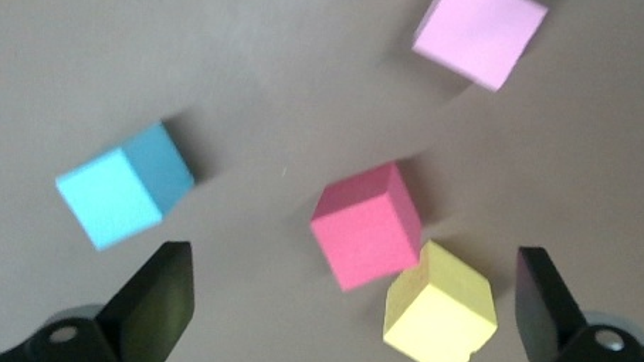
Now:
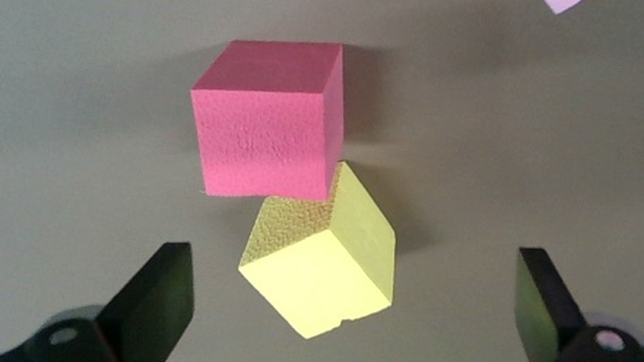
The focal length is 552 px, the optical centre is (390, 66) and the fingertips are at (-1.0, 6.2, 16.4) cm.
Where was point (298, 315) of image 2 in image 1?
out of view
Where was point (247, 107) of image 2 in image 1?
[346, 220]
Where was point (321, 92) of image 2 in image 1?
[386, 192]
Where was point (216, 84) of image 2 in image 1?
[323, 213]
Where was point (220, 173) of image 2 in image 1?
[346, 272]
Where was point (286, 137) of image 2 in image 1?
[375, 230]
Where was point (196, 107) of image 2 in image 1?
[316, 232]
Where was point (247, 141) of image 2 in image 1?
[354, 242]
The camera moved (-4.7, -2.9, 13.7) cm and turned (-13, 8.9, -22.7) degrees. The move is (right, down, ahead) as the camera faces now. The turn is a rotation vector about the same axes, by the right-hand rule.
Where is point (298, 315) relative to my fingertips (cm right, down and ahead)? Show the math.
Same point in image 1: out of view, so can't triangulate
Depth ≈ 30.1 cm
Right of the camera = (x − centre x) × depth / focal length = (298 − 390) × 30.1 / 552 = -5.0 cm
Down from the camera = (y − centre y) × depth / focal length = (315 − 66) × 30.1 / 552 = 13.6 cm
Offset = (right, down, depth) − fingertips = (-5.0, 13.6, 30.1) − (-1.0, 6.2, 16.4) = (-4.0, 7.4, 13.7) cm
Between the fingers? no
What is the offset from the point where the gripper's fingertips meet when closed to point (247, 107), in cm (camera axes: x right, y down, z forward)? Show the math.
Same point in image 1: (346, 220)
Lens distortion: small
Corrected for the turn = (346, 220) rotated by (13, -8.9, 22.7) degrees = (230, 51)
Disparity in y = 51 − 107 = -56 px
Pixels from centre = 51 − 66 = -15 px
Depth = (focal length × move down − pixels from centre × move ahead) / disparity = (552 × (-2.9) − (-15) × 13.7) / (-56) = (-1600.8 − (-205.5)) / (-56) = -1395.3 / (-56) = 24.9 cm
Right of the camera = (x − centre x) × depth / focal length = (247 − 390) × 24.9 / 552 = -6.5 cm
Down from the camera = (y − centre y) × depth / focal length = (107 − 66) × 24.9 / 552 = 1.8 cm
Offset = (right, down, depth) − fingertips = (-6.5, 1.8, 24.9) − (-1.0, 6.2, 16.4) = (-5.5, -4.4, 8.5) cm
Between the fingers? no
